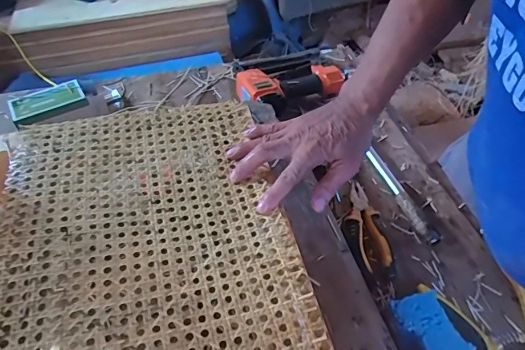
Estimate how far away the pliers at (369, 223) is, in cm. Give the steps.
Edges: (353, 181), (393, 275)
True size across the line of sight: about 14.6 cm
Apparent size = sqrt((393 - 353)^2 + (275 - 181)^2) = 102 px
Focal length: about 400 px
Distance = focal length * true size / apparent size = 400 * 14.6 / 102 = 57.3 cm
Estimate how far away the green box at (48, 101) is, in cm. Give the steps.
Edges: (10, 116), (84, 92)
True size across the line of sight: about 13.2 cm
Apparent size = sqrt((84 - 10)^2 + (116 - 92)^2) = 78 px
Distance = focal length * true size / apparent size = 400 * 13.2 / 78 = 67.7 cm
